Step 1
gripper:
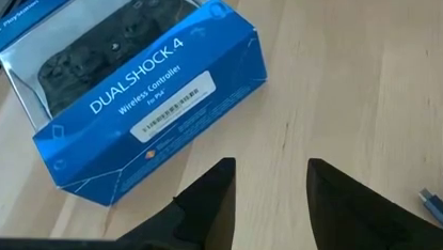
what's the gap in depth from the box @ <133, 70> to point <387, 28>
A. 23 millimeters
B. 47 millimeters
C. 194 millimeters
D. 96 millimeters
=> B.
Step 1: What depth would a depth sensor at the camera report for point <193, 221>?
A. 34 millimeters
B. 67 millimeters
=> B.
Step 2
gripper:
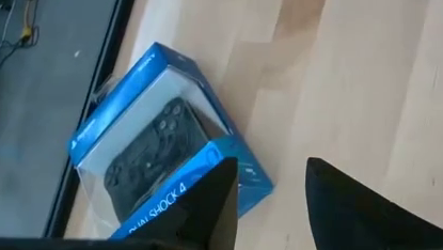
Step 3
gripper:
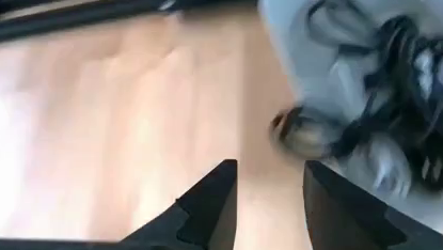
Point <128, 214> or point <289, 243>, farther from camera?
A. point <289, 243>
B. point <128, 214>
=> B.
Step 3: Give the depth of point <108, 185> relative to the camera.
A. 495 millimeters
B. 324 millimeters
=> B.
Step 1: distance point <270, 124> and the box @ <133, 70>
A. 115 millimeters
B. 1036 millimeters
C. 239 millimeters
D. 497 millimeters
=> A.
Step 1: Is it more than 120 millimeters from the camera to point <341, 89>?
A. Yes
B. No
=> A.
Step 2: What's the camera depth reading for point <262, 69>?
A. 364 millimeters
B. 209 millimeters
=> A.
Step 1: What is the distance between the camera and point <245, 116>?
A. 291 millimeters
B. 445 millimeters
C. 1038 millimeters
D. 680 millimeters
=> A.
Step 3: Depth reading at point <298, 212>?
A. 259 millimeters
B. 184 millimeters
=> A.
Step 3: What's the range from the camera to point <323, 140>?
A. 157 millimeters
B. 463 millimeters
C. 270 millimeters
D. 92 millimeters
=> C.
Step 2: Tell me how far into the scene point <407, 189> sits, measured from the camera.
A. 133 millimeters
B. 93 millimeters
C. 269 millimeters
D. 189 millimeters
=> C.
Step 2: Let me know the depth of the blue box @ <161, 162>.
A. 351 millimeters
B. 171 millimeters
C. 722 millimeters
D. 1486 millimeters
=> A.
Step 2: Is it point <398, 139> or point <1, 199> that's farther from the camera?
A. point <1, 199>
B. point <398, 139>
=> A.
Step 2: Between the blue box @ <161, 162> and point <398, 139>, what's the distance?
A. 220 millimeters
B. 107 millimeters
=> A.
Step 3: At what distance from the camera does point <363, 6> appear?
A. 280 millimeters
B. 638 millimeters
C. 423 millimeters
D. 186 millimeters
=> A.
